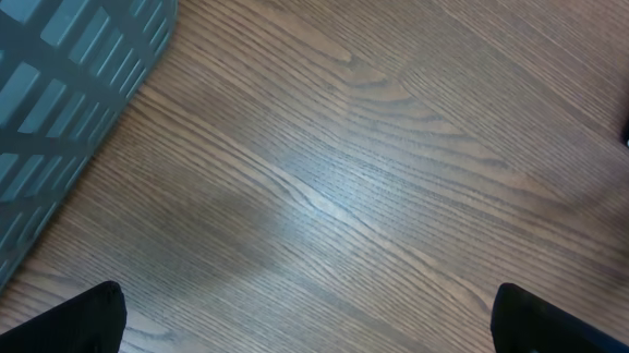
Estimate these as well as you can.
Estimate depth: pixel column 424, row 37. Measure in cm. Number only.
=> 33.3
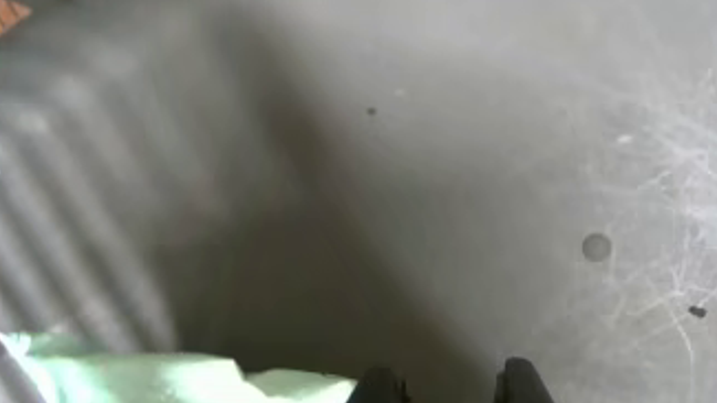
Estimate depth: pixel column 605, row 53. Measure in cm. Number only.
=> 16.0
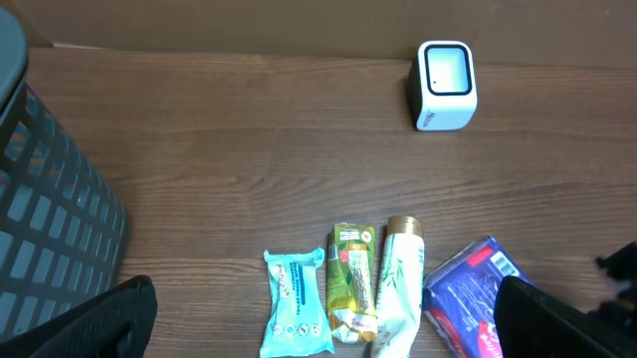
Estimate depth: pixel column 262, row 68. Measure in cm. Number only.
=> 57.3
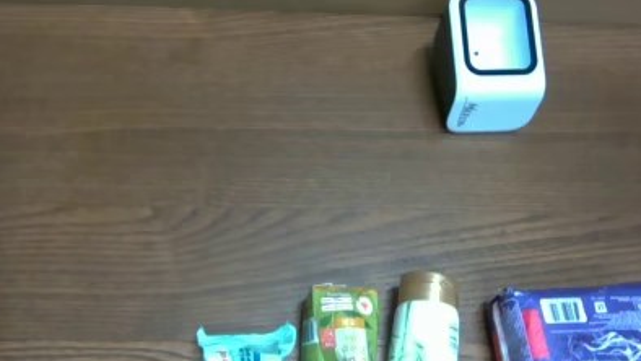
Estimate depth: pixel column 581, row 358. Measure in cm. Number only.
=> 38.9
